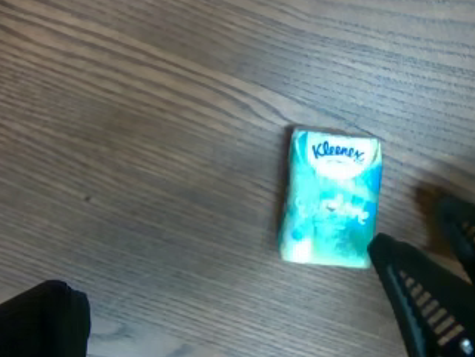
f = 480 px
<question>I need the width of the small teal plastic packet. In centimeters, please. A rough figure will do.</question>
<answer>The small teal plastic packet measures 5 cm across.</answer>
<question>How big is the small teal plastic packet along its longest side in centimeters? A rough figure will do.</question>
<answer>End to end, the small teal plastic packet spans about 7 cm.</answer>
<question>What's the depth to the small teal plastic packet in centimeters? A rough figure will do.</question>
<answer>The small teal plastic packet appears at a camera distance of 27 cm.</answer>
